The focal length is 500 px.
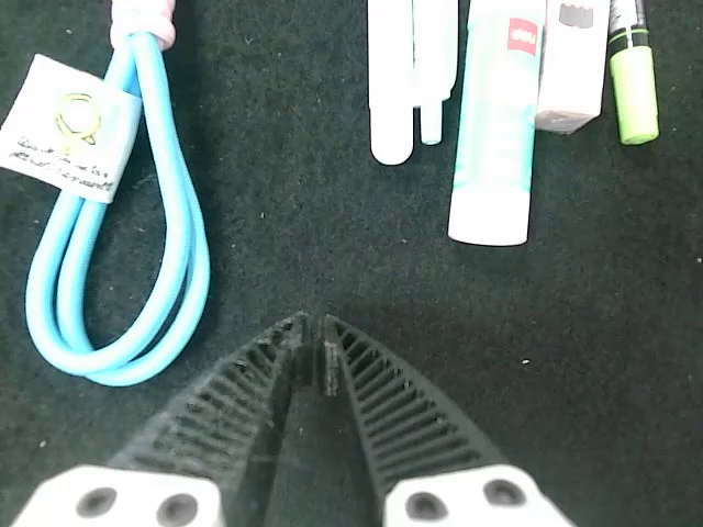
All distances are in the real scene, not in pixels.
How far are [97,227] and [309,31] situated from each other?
83mm

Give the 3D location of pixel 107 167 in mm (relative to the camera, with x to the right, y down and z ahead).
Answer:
(-66, -25, 138)

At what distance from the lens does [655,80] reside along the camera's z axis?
153mm

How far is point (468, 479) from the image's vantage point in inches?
3.09

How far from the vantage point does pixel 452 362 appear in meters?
0.150

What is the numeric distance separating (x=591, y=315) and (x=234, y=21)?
0.454 feet

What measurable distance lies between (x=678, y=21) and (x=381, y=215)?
110mm

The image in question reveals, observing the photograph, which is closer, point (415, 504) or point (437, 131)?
point (415, 504)

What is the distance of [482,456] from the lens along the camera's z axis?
0.281ft

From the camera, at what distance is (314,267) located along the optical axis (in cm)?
14.8

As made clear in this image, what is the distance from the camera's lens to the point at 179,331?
138mm

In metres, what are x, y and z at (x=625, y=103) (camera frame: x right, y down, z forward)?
(0.083, -0.046, 0.149)

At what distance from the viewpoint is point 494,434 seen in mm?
151

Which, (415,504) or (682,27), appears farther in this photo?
(682,27)

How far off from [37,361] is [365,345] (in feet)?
0.313

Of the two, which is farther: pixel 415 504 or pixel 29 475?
pixel 29 475

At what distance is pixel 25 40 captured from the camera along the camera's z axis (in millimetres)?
144

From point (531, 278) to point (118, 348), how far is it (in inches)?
4.72

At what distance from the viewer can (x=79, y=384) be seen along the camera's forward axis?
0.144m

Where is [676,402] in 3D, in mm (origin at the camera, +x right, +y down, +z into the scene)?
(101, 44, 153)

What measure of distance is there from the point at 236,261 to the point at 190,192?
24mm
